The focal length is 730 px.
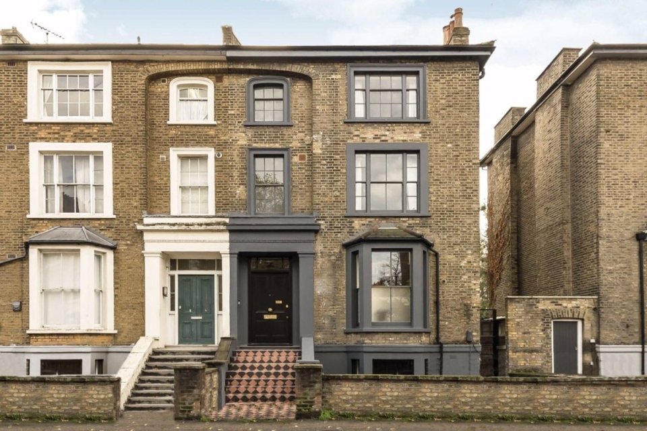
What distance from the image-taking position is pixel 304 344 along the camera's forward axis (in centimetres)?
1927

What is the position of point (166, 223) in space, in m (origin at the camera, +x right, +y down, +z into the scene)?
(-4.33, 0.21, 20.12)

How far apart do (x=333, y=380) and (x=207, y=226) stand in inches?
251

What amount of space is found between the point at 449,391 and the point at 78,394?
8.03m

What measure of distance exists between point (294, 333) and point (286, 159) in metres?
4.94

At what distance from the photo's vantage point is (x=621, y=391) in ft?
51.5

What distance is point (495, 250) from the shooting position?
101ft

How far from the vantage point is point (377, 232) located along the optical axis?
2003cm

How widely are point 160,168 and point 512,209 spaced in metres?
13.7

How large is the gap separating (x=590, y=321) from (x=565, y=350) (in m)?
1.06

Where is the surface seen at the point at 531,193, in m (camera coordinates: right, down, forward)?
(7.47, -0.79, 26.14)

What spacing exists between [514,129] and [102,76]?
49.9 feet

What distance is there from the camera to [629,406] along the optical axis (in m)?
15.7

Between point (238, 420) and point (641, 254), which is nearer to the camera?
point (238, 420)

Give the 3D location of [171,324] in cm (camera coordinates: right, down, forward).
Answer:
(-437, 315, 2091)

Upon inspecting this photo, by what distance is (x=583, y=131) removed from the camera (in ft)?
71.6

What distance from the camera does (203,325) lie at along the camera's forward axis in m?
21.0

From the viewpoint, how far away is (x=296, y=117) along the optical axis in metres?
20.9

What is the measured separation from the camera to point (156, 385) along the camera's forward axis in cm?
1788

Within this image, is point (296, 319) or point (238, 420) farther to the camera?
point (296, 319)
